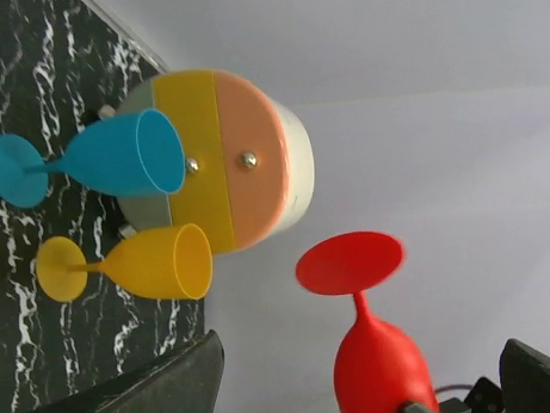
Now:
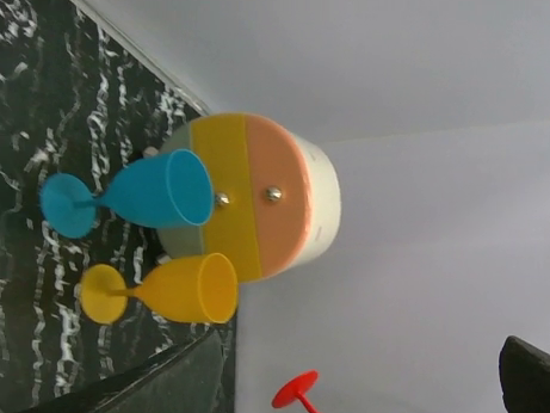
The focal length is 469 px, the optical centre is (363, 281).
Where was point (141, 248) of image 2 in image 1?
[100, 219]
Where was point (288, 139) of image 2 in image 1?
[262, 99]
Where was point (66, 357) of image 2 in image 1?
[24, 340]
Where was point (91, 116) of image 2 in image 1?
[37, 68]
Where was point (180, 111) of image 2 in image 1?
[136, 66]
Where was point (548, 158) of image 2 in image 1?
[521, 125]
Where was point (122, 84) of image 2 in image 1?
[69, 32]
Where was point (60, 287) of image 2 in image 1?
[13, 262]
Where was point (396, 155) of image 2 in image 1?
[367, 120]
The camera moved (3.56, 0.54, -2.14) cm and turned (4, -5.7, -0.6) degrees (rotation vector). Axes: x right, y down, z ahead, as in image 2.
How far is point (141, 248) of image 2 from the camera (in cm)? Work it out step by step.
Match in image 1: (100, 219)
Lens distortion: small
With the camera's turn undone = (100, 219) rotated by (-4, 5.7, 0.6) degrees = (160, 252)
Shift in x = 160 − 141 = 19 px
Pixels from centre = 160 − 363 = -203 px
Depth = (focal length × move right − pixels from centre × move ahead) / shift = (469 × 3.56 − (-203) × (-2.14)) / 19 = (1669.64 − 434.42) / 19 = 1235.22 / 19 = 65.0 cm
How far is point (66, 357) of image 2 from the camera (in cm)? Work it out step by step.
Match in image 1: (24, 340)
Lens distortion: too large to triangulate
Depth by eye ≈ 52.9 cm
